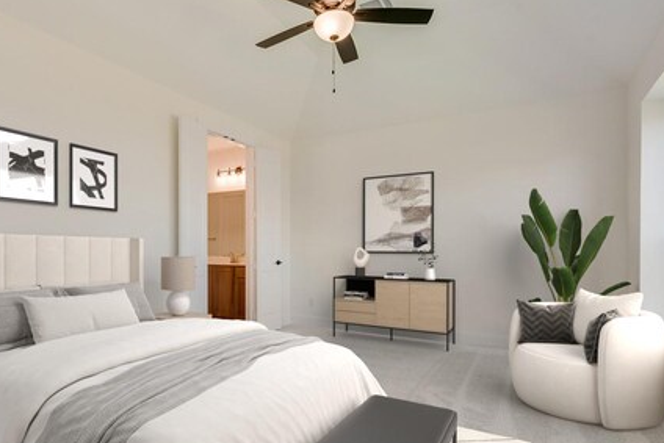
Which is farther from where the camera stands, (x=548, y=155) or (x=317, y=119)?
(x=317, y=119)

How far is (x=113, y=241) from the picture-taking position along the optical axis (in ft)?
11.2

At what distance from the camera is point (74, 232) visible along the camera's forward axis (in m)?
3.26

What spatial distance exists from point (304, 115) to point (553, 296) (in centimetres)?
369

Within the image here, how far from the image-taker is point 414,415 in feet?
5.80

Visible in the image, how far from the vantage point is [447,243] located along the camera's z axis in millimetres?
5338

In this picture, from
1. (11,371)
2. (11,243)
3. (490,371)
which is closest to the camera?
(11,371)

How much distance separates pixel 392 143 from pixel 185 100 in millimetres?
2677

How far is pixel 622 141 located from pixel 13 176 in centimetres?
556

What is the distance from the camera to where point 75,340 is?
2040mm

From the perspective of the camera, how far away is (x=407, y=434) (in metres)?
1.58

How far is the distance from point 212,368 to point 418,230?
160 inches

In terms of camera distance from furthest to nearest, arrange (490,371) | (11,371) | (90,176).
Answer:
(490,371), (90,176), (11,371)

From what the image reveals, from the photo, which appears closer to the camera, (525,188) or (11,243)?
(11,243)

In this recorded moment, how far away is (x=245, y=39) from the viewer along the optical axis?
425 centimetres

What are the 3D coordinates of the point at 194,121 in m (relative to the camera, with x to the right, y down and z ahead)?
(-1.51, -1.08, 4.51)

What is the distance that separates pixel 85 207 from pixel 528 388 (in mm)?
3713

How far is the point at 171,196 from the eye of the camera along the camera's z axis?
13.9ft

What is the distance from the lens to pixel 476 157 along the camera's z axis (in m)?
5.29

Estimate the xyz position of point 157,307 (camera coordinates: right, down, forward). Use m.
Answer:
(-1.73, 0.85, 3.94)

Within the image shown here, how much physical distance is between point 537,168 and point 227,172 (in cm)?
431

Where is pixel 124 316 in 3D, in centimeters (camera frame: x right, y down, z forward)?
(-138, 63, 260)
